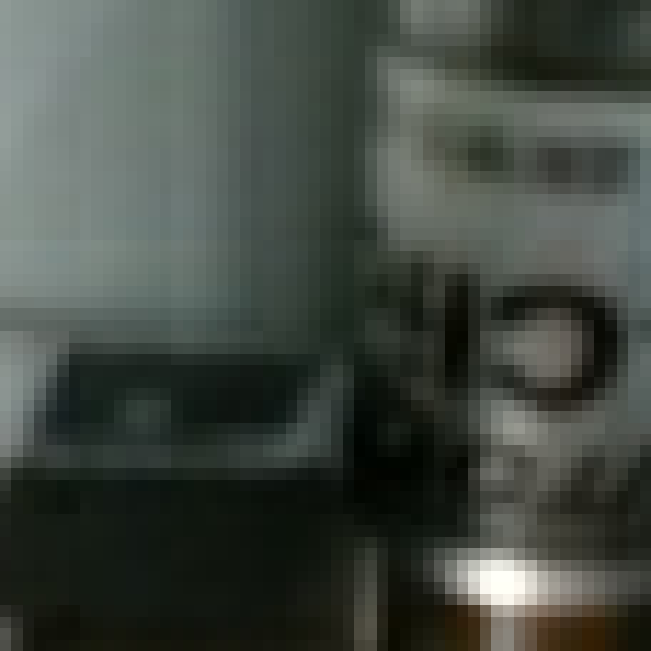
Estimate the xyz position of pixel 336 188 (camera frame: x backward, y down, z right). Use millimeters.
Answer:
(-58, -5, 0)

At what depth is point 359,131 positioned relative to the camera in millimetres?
57

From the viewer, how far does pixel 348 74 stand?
0.057m

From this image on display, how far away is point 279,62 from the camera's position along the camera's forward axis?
0.057 meters

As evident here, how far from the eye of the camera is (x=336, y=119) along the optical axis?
0.188 feet

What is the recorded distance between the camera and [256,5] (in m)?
0.056

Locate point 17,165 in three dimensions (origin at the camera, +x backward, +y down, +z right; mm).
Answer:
(-59, -5, -10)

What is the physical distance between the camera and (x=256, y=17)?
0.184 ft

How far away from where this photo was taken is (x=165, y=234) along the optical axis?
0.195 ft

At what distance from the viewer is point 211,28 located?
0.056 m

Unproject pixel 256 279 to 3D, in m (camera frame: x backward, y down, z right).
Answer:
(-0.060, -0.002, -0.002)

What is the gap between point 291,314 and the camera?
0.197 ft
